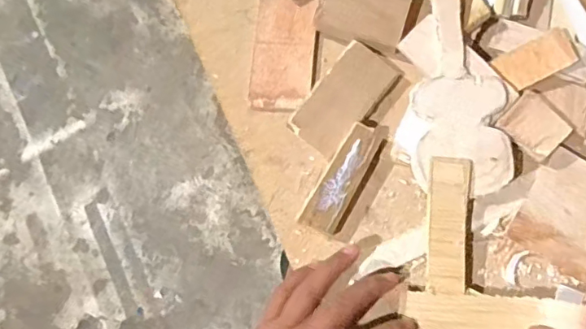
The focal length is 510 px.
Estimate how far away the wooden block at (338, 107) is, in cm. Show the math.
Endpoints: (381, 55), (309, 144)
Real size ≈ 9.3 cm
Apparent size = √((381 - 309)² + (144 - 55)²) = 114 px
Depth = focal length · real size / apparent size = 510 · 9.3 / 114 = 41.6 cm
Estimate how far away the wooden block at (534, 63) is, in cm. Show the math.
Endpoints: (502, 77), (573, 42)
Real size ≈ 6.2 cm
Apparent size = √((573 - 502)² + (77 - 42)²) = 79 px
Depth = focal length · real size / apparent size = 510 · 6.2 / 79 = 40.0 cm
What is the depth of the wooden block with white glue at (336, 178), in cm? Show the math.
Endpoints: (371, 126), (314, 228)
Real size ≈ 9.2 cm
Apparent size = √((371 - 314)² + (228 - 126)²) = 117 px
Depth = focal length · real size / apparent size = 510 · 9.2 / 117 = 40.1 cm
